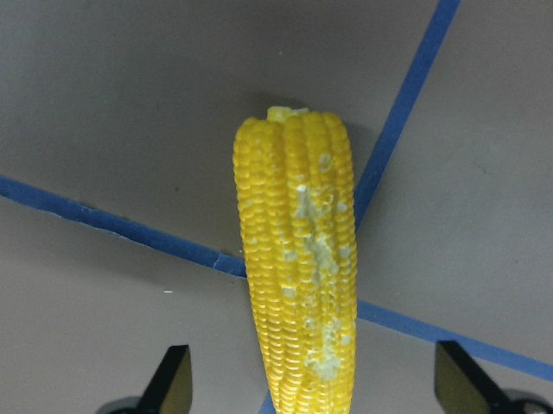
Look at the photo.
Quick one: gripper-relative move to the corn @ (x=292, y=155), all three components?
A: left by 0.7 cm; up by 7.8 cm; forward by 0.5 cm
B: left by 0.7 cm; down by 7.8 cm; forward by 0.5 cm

A

